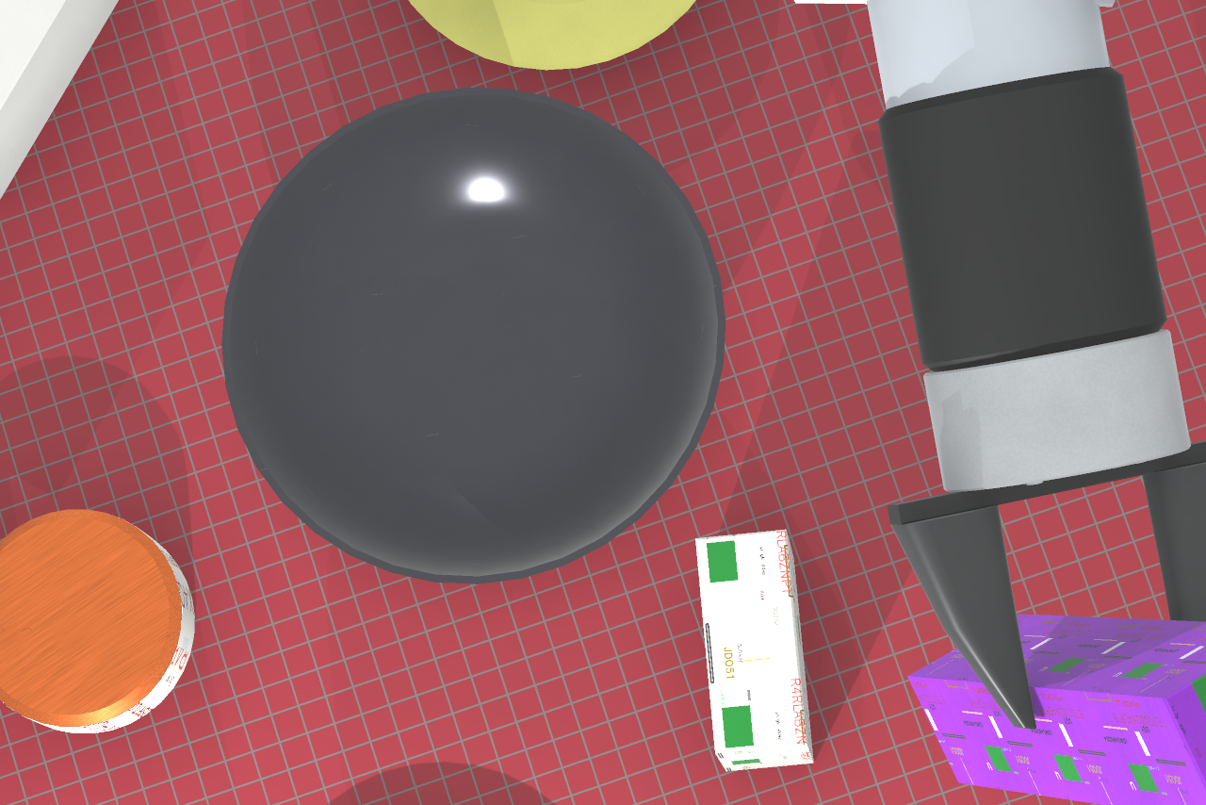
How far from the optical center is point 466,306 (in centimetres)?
148.7

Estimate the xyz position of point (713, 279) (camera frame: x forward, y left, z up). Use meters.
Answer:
(1.423, -0.042, 0.047)

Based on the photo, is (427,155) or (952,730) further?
(427,155)

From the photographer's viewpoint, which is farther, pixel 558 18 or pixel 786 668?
pixel 558 18

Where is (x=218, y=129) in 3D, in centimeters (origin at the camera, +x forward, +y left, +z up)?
(151.5, 15.6, 11.0)

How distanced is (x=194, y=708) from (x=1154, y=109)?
44.7 centimetres

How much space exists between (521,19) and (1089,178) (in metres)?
0.460

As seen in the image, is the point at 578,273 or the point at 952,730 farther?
the point at 578,273

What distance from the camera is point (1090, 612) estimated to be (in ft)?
4.747

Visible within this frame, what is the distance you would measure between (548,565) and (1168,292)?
0.270 meters

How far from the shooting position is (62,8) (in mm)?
1475

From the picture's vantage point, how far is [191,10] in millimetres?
1525

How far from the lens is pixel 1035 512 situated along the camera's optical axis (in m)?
1.456

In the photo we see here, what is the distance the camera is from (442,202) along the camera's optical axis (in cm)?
148.5

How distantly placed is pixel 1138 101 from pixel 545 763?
1.153 feet

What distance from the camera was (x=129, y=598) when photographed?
144.6 cm

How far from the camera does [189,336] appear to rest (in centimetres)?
149.9
